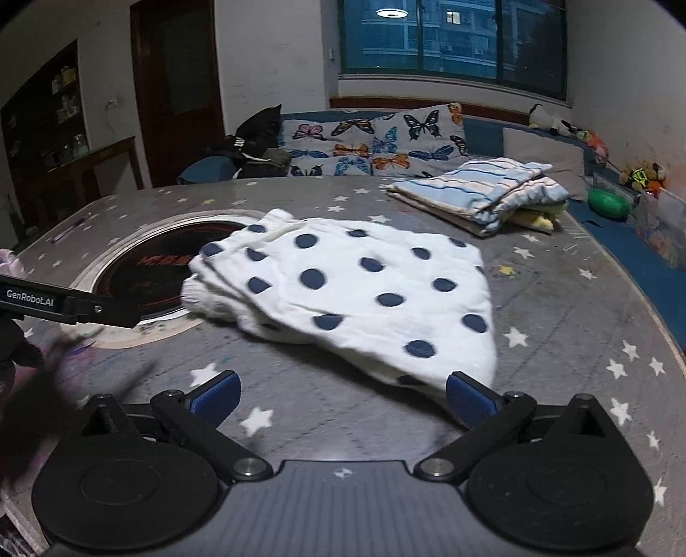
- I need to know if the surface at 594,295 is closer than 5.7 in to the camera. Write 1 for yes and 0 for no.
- 0
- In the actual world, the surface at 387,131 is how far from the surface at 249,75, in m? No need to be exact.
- Just about 1.10 m.
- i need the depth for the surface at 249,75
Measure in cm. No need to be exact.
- Maybe 180 cm.
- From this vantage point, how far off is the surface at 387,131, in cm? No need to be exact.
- It's 173 cm away.
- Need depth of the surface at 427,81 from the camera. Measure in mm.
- It's roughly 2083 mm from the lens.
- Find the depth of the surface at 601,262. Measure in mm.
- Looks like 328 mm.
